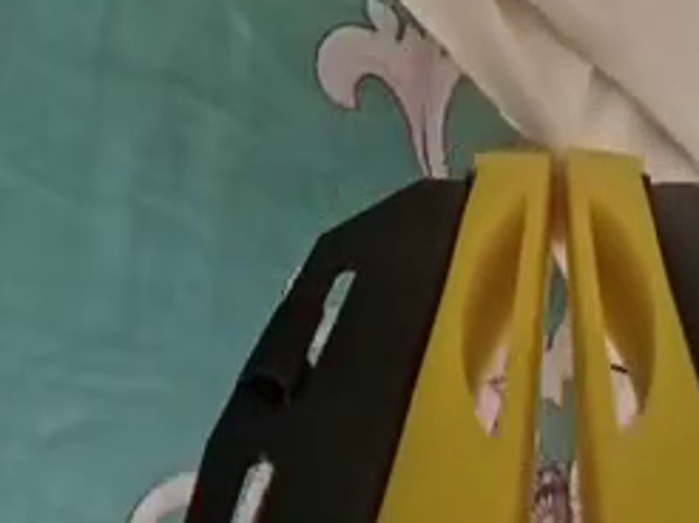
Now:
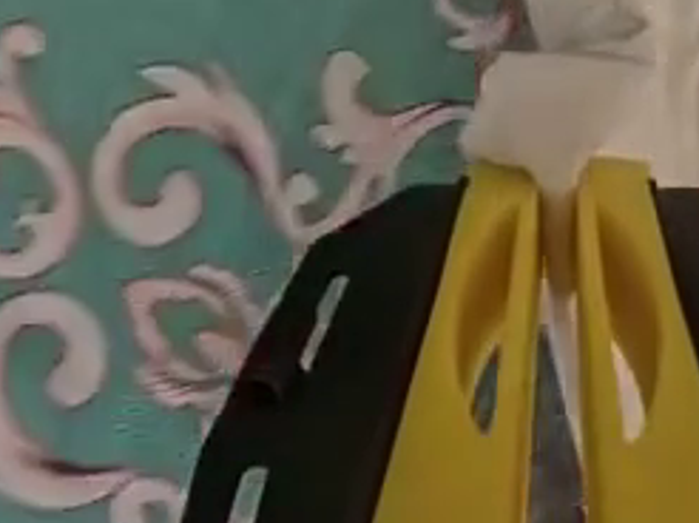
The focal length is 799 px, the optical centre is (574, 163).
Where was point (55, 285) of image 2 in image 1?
out of view
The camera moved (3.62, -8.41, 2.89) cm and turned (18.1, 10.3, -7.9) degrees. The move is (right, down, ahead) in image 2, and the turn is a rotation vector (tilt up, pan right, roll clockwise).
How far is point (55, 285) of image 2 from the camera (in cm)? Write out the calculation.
In image 1: out of view, so can't triangulate
Depth ≈ 15.3 cm
